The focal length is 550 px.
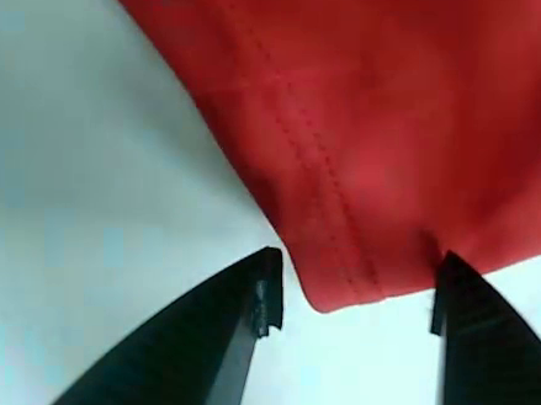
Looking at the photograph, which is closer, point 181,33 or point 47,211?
point 181,33

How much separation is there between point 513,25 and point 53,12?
0.091 metres

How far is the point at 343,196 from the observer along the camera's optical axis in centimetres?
12.6

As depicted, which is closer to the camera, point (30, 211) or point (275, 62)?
point (275, 62)

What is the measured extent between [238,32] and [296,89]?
1.6 cm

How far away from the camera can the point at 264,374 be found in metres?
0.165

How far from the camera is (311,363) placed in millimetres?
162

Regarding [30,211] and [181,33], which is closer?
[181,33]

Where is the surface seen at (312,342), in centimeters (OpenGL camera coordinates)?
(1.2, -4.0, -15.7)

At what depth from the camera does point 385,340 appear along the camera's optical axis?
15.4 centimetres

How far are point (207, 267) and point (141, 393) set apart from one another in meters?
0.058

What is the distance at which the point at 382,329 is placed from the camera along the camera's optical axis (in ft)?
0.500

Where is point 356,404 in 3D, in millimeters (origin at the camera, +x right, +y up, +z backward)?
(26, -62, -170)

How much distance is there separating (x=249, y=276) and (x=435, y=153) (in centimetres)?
5.0

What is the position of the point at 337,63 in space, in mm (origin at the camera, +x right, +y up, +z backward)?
(14, 29, -114)

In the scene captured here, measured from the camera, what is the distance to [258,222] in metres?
0.137

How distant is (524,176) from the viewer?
124 mm

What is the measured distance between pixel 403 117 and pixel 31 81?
3.11 inches

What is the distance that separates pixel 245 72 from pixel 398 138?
37 mm

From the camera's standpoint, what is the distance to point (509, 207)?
126 mm

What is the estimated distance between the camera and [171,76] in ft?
0.389
